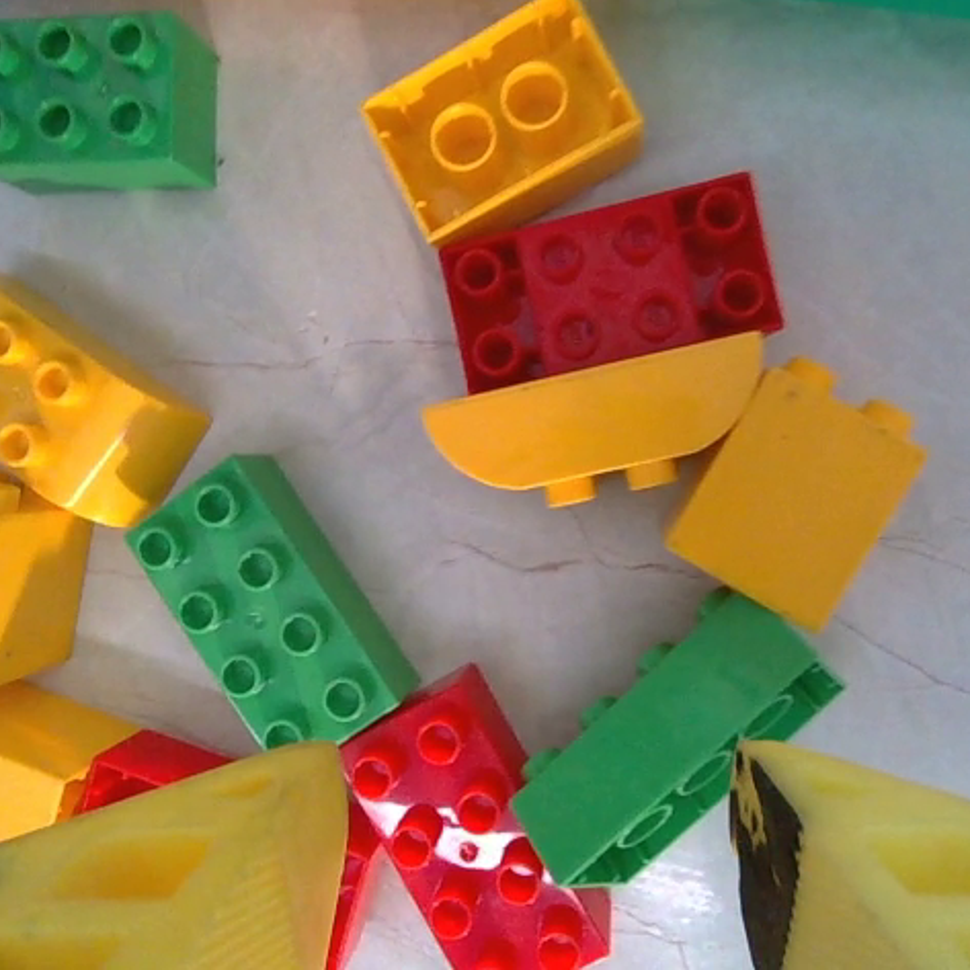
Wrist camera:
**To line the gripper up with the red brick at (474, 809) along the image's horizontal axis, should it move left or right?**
Left

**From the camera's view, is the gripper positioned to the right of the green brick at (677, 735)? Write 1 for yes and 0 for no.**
0

